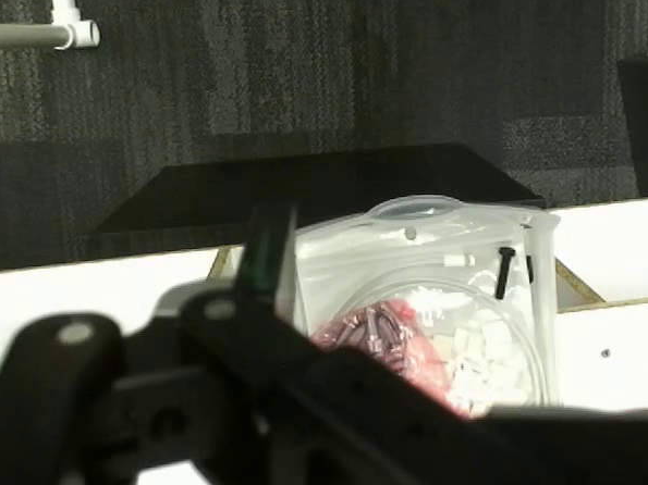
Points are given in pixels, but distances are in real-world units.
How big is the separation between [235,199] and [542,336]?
57.7 cm

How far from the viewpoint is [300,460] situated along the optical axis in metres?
0.097

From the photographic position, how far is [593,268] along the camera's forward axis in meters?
0.862

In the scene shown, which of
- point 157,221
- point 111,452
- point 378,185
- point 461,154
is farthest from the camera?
point 461,154

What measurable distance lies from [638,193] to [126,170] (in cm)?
85.9

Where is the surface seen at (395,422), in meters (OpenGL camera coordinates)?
(0.008, -0.019, -0.086)

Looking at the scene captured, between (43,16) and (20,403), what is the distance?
4.226 ft

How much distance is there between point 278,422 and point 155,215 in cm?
86.0

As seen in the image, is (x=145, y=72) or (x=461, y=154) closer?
(x=461, y=154)

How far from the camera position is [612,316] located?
56.0 cm

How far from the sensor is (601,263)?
2.826ft

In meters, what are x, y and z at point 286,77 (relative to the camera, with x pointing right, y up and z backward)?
(-0.060, 0.269, -1.285)

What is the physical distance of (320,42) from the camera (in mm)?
1272

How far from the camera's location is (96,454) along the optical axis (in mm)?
95

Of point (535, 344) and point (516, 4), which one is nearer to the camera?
point (535, 344)

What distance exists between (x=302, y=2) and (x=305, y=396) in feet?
4.046

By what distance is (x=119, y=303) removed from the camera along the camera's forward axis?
2.815ft

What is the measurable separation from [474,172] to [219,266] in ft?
1.374

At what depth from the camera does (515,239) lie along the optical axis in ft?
1.570

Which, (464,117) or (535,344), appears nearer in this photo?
(535,344)

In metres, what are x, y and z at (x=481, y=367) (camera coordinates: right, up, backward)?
(0.097, -0.076, -0.492)

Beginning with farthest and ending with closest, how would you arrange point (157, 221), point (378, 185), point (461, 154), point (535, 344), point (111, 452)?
point (461, 154)
point (378, 185)
point (157, 221)
point (535, 344)
point (111, 452)

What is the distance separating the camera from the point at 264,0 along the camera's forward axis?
1.254 meters
